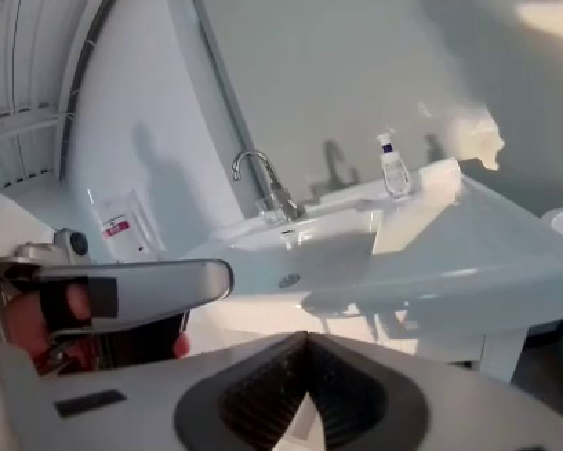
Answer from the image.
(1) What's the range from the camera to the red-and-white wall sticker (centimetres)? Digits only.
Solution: 134.5
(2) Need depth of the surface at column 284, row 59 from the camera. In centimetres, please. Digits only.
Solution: 68.0
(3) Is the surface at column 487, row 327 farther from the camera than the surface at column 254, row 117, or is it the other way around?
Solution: surface at column 254, row 117
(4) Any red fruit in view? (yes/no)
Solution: No.
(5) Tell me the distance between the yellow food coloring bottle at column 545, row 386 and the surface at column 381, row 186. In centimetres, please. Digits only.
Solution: Not in this picture.
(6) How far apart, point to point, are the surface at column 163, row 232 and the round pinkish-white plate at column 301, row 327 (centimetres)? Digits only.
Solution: No round pinkish-white plate in view.
